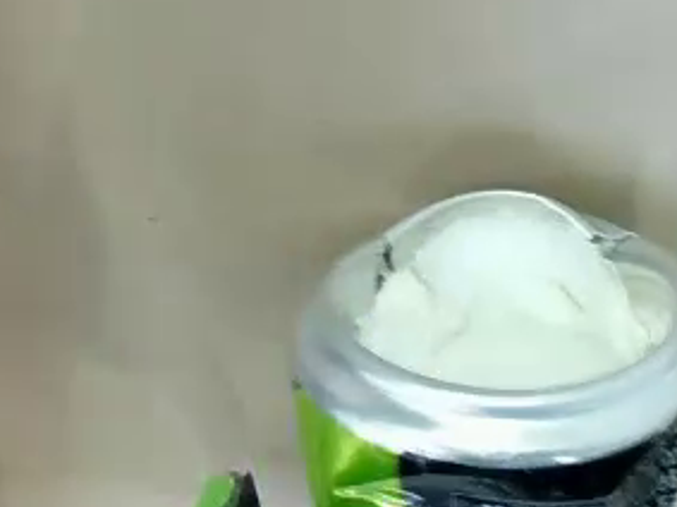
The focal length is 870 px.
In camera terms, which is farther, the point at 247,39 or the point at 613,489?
the point at 247,39

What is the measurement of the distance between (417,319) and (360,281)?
0.012 metres

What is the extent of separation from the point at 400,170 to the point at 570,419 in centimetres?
5.0

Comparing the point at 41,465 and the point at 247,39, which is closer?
the point at 247,39

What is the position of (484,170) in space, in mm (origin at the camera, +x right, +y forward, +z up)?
(22, 131, 13)

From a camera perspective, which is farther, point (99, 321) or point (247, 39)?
point (99, 321)

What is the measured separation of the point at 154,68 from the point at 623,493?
0.286 ft

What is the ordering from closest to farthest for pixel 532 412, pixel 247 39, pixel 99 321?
pixel 532 412 → pixel 247 39 → pixel 99 321

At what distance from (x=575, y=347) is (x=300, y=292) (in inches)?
2.10

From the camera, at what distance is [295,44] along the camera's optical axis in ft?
0.400

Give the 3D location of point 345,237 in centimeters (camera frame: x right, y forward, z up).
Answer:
(0.1, 13.7, 0.2)

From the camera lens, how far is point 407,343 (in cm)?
10.5

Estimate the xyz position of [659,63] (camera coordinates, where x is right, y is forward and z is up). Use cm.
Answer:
(4.8, 12.3, 2.9)

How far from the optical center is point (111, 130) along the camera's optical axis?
0.419ft

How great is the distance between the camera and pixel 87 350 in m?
0.146

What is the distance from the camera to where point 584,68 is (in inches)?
4.88

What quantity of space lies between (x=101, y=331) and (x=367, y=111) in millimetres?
59

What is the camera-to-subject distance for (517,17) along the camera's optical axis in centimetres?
12.0

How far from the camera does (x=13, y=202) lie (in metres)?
0.133

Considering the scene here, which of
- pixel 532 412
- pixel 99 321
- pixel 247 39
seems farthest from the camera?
pixel 99 321

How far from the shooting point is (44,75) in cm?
12.3

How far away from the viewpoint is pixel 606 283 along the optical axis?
106 mm
